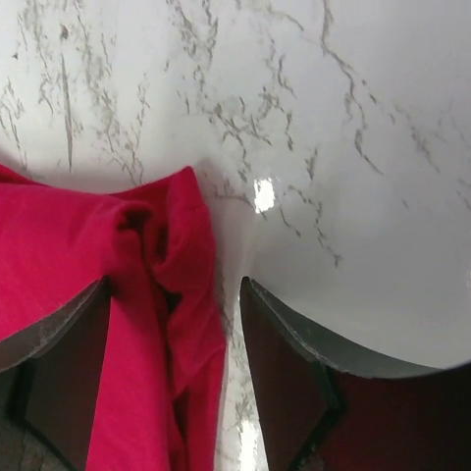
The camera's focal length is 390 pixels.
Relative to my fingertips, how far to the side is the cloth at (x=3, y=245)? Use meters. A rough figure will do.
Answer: 0.09 meters left.
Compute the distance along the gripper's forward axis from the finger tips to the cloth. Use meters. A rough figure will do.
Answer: 0.04 meters.
